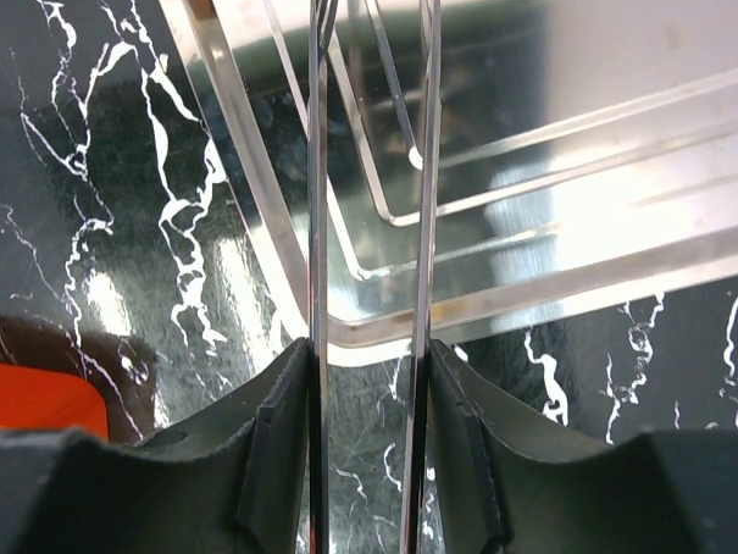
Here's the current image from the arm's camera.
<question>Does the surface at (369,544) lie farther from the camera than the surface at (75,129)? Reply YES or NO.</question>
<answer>YES</answer>
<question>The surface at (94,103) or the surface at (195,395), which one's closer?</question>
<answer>That's the surface at (94,103).</answer>
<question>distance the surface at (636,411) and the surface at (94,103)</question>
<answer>Roughly 32.2cm in a straight line.</answer>
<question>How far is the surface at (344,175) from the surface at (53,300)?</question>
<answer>Looks like 18.0cm.</answer>
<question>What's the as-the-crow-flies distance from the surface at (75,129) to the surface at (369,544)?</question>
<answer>It comes to 29.2cm.</answer>
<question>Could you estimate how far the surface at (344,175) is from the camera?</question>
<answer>23.0cm, roughly.</answer>
